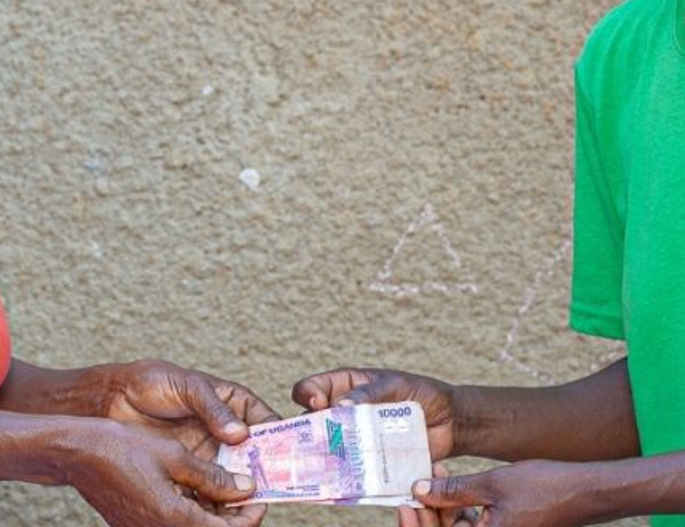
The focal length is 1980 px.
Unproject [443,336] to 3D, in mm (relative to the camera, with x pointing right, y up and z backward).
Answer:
(197, -143, -3878)

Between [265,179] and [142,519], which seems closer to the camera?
[142,519]

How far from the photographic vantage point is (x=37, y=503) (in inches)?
155

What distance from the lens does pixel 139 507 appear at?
98.7 inches

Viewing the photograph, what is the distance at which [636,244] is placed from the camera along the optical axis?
8.61 feet

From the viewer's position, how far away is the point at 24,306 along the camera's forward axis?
3.93 metres

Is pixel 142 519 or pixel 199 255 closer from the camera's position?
pixel 142 519

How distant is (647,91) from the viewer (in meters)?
2.69

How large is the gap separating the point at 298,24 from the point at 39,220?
646mm

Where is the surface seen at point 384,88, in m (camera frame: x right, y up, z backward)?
(0.08, 0.34, -3.87)

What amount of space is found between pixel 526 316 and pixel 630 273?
123cm

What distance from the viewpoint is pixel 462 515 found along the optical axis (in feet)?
8.77

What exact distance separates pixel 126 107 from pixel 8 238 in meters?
0.35

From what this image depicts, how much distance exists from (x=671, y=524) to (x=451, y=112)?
4.66ft

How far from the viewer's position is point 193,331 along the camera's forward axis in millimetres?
3909

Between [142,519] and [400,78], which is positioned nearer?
[142,519]

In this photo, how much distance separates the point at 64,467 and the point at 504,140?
159 cm

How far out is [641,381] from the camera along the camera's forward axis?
2.64m

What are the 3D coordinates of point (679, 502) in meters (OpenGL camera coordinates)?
(0.40, -0.29, -2.41)

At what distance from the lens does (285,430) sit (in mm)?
2801

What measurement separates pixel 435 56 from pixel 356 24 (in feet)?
0.55
